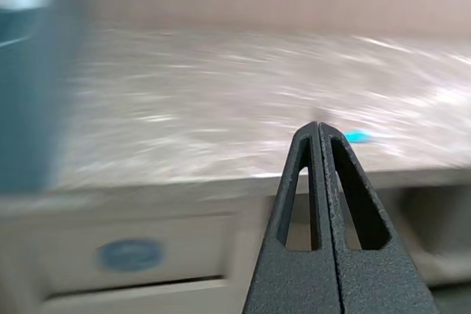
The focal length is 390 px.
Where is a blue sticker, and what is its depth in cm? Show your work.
Position in the image: (127, 254)
Opposite edges: (98, 257), (162, 253)
Span in the image = √((162 − 98)² + (257 − 253)²) = 64 px
True span ≈ 9.8 cm
Distance from the camera = focal length × true span ÷ span in the image = 390 × 9.8 ÷ 64 = 59.7 cm
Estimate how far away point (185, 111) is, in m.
0.61
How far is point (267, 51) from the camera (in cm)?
84.6
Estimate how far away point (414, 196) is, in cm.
104.4
